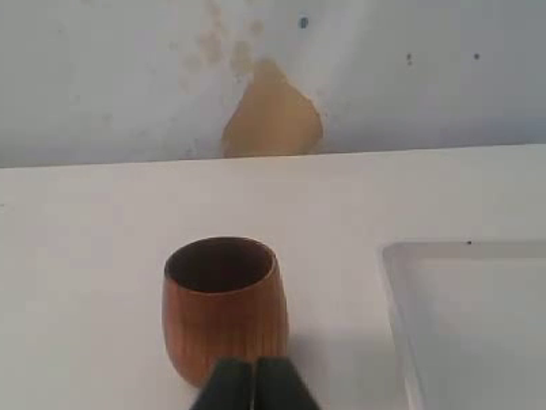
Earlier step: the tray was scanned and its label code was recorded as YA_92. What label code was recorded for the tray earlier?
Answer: YA_92
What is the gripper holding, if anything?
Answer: The gripper does not appear to be holding anything.
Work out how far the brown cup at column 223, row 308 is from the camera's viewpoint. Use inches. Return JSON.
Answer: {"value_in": 14}
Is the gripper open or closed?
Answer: The gripper looks closed, with its dark fingertips together.
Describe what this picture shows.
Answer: A rounded reddish-brown cup stands on a white surface beside a white tray, with a stained pale wall behind.
